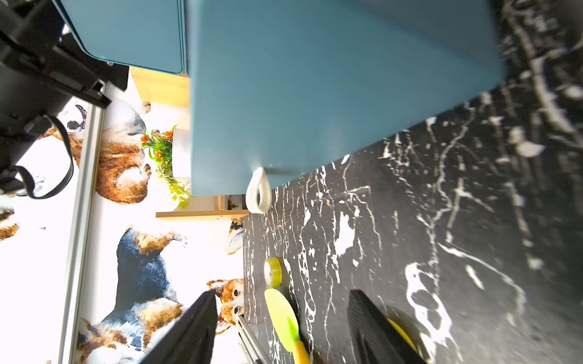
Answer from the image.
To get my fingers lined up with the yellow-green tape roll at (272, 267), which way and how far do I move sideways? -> About 21 millimetres left.
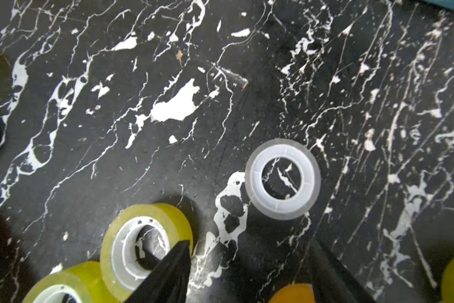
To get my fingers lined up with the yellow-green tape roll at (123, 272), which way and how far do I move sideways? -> About 74 millimetres left.
